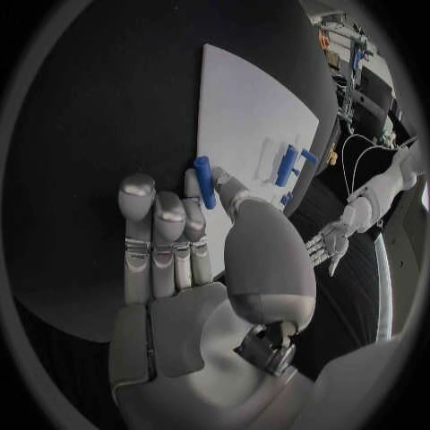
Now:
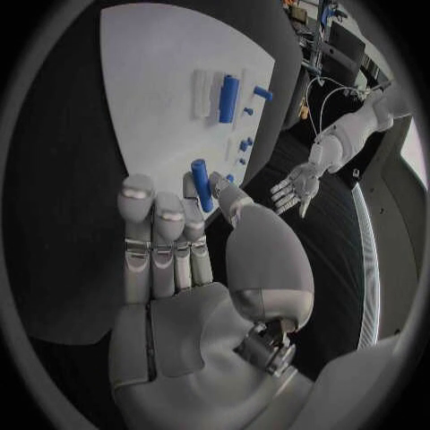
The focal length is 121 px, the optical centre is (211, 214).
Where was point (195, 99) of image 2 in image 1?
[261, 163]
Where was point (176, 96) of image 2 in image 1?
[248, 158]
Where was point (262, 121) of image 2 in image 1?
[301, 175]
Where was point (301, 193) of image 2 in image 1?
[331, 251]
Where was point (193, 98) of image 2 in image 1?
[260, 162]
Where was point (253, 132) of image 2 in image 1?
[293, 186]
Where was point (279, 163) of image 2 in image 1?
[306, 209]
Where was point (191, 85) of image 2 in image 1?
[261, 150]
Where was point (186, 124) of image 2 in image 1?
[250, 182]
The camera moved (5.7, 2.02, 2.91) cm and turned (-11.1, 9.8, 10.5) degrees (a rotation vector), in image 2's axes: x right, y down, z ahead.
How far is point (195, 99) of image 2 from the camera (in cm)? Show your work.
In image 1: (261, 163)
Lens distortion: too large to triangulate
Depth by eye ≈ 14.5 cm
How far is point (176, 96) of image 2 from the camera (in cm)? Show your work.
In image 1: (248, 158)
Lens distortion: too large to triangulate
Depth by eye ≈ 12.4 cm
